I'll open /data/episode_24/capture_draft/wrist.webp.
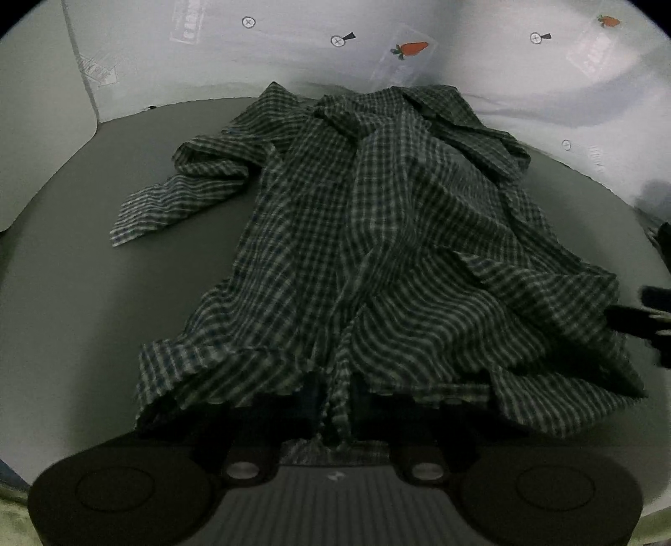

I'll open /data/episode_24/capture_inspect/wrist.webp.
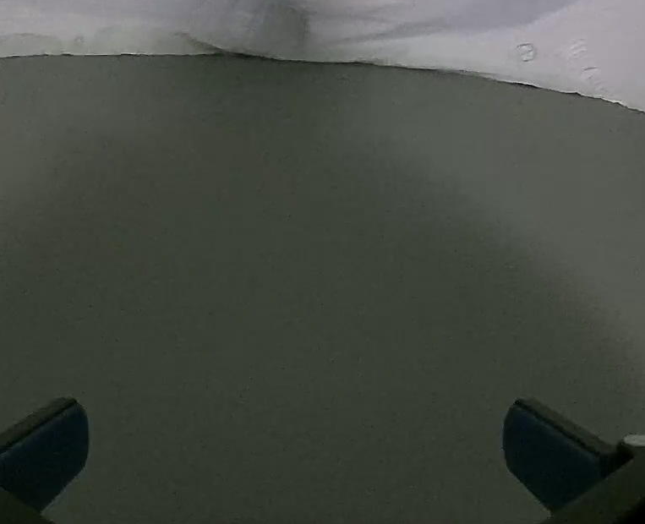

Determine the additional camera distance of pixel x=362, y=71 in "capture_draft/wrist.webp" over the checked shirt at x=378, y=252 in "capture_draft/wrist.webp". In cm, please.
23.3

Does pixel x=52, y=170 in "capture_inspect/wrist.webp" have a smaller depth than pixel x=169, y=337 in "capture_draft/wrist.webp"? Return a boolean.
false

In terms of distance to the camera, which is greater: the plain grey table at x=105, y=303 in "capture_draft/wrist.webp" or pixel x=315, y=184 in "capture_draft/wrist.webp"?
pixel x=315, y=184 in "capture_draft/wrist.webp"

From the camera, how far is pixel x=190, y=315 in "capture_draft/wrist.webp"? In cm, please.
26.3

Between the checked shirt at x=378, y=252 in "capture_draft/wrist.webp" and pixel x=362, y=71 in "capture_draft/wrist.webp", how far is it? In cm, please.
46.6

